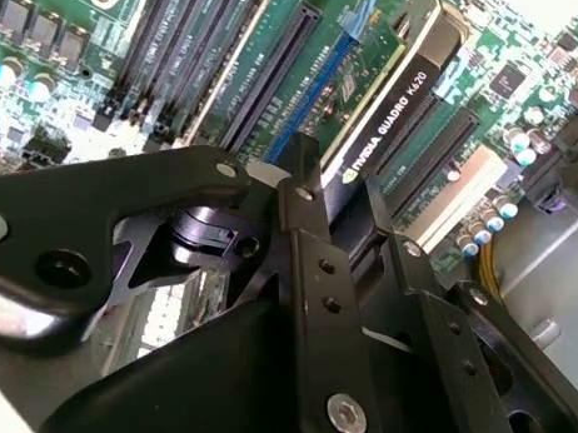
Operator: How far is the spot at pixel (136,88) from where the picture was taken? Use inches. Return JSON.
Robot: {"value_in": 7.7}
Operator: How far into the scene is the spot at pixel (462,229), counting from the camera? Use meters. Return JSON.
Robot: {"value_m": 0.241}
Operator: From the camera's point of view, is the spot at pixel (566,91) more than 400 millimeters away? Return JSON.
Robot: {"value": false}
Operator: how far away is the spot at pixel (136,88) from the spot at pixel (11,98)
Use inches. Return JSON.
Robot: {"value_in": 2.0}
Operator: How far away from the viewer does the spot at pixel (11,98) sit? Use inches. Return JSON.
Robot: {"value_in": 7.9}
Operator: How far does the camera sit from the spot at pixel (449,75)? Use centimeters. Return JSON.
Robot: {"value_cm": 18.9}
